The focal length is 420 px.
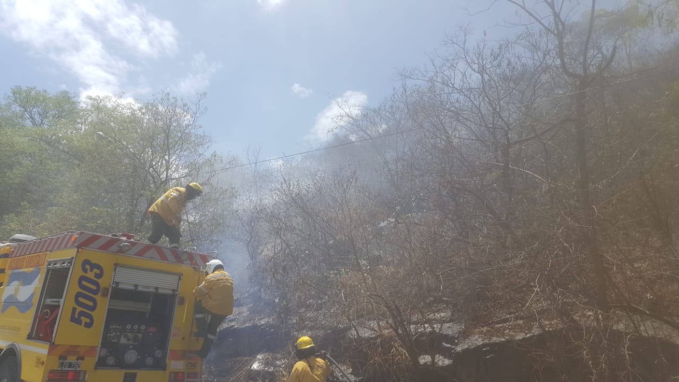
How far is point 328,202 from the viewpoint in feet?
33.4

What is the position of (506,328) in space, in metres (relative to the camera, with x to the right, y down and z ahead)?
(2.43, 2.00, 6.05)

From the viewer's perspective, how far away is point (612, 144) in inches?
244

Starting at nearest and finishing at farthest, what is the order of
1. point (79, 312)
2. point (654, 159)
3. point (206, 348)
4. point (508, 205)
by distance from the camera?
1. point (79, 312)
2. point (206, 348)
3. point (654, 159)
4. point (508, 205)

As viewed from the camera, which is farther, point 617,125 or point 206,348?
point 617,125

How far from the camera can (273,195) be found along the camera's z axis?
12.8m

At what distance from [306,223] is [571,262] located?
6393 mm

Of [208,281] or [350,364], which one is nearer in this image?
[208,281]

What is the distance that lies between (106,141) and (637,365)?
55.7ft

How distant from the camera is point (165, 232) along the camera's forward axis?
6340 millimetres

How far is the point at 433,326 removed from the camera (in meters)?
6.82

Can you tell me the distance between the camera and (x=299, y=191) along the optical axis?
1099cm

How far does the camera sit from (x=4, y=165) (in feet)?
69.8

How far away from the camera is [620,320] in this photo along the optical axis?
16.8ft

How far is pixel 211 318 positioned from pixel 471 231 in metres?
4.59

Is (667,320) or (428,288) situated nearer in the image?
(667,320)

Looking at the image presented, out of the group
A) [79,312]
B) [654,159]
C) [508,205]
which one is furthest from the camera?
[508,205]

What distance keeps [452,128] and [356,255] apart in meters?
4.47

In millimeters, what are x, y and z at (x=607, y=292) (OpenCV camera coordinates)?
(3398, 1290, 5297)

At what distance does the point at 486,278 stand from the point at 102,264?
5397 millimetres

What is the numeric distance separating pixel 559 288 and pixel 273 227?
7.63 metres

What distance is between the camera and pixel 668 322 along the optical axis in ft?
16.0

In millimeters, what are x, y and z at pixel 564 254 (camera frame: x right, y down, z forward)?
(2892, 816, 5371)
